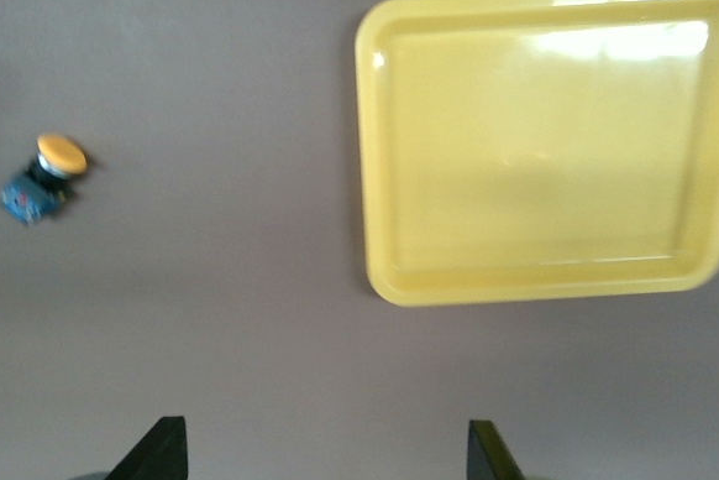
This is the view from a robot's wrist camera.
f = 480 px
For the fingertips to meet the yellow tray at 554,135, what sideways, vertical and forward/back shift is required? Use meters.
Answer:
right by 0.187 metres; up by 0.137 metres; forward by 0.286 metres
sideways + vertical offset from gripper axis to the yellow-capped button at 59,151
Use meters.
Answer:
left by 0.253 metres; up by 0.121 metres
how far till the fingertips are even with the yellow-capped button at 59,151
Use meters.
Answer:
approximately 0.270 metres
